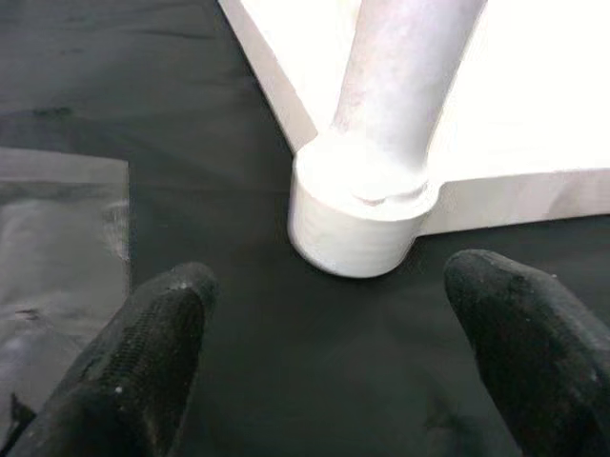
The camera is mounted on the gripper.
Q1. Compared with pixel (401, 31), is pixel (330, 249) farther from the camera? Write 1 for yes and 0 for no.
A1. 1

Q2. Compared with pixel (476, 298), is pixel (548, 182) farther from the camera? Write 1 for yes and 0 for no.
A2. 1

Q3. Compared with pixel (369, 361), is pixel (257, 272) farther from the camera? Write 1 for yes and 0 for no.
A3. 1

Q4. How far away from the viewer does pixel (146, 142) sit (meters)?
A4. 0.208 m.

